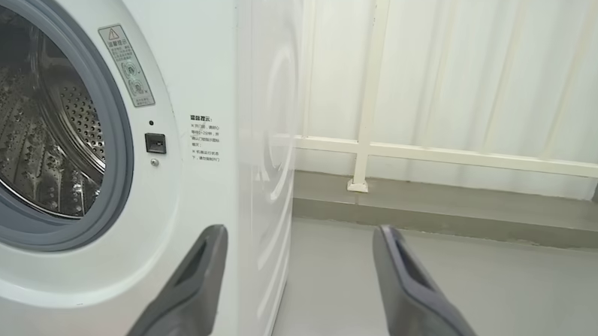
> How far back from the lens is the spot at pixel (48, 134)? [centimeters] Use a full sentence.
The spot at pixel (48, 134) is at a depth of 66.4 centimeters.
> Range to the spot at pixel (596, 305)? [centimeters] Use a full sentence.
From the lens, the spot at pixel (596, 305) is about 87.6 centimeters away.
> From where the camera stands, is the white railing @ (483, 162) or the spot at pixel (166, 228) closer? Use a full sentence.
Comparing how far the white railing @ (483, 162) and the spot at pixel (166, 228) are from the camera, the nearer is the spot at pixel (166, 228).
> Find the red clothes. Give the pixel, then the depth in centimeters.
I'd need a view that shows the red clothes, and this one doesn't.
